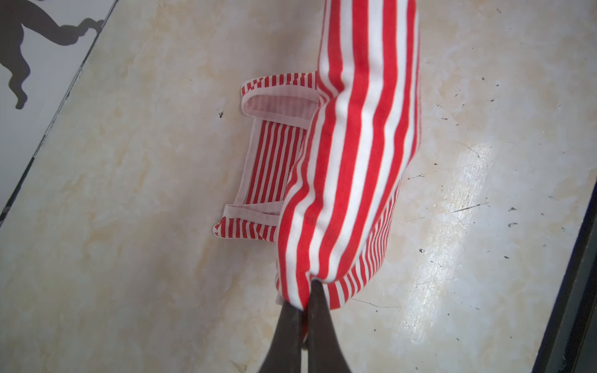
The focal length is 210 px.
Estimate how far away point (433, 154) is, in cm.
23.1
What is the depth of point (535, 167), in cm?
21.1
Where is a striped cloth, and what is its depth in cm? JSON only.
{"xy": [361, 140], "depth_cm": 8.5}
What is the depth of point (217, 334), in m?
0.25
